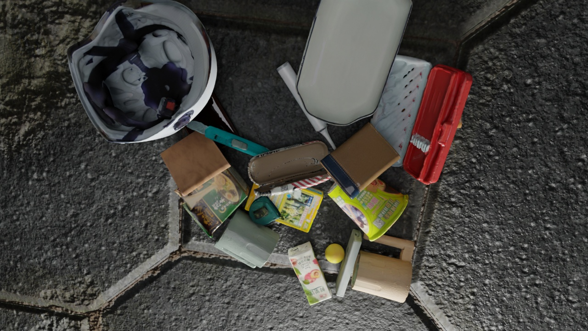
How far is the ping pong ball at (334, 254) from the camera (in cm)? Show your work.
Opposite edges: (334, 243), (334, 263)
Actual span ≈ 4.2 cm
Span in the image = 263 − 243 = 20 px
Focal length ≈ 420 px
Depth = focal length × actual span ÷ span in the image = 420 × 4.2 ÷ 20 = 88.2 cm
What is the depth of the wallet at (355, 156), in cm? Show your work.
Opposite edges: (334, 181), (384, 138)
Actual span ≈ 11.6 cm
Span in the image = √((384 − 334)² + (181 − 138)²) = 66 px
Depth = focal length × actual span ÷ span in the image = 420 × 11.6 ÷ 66 = 73.8 cm
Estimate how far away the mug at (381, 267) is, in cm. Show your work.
Opposite edges: (393, 236), (378, 296)
Actual span ≈ 12.4 cm
Span in the image = √((393 − 378)² + (296 − 236)²) = 62 px
Depth = focal length × actual span ÷ span in the image = 420 × 12.4 ÷ 62 = 84.0 cm
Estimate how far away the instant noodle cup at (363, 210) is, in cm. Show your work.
Opposite edges: (334, 183), (381, 236)
Actual span ≈ 13.4 cm
Span in the image = √((381 − 334)² + (236 − 183)²) = 71 px
Depth = focal length × actual span ÷ span in the image = 420 × 13.4 ÷ 71 = 79.3 cm
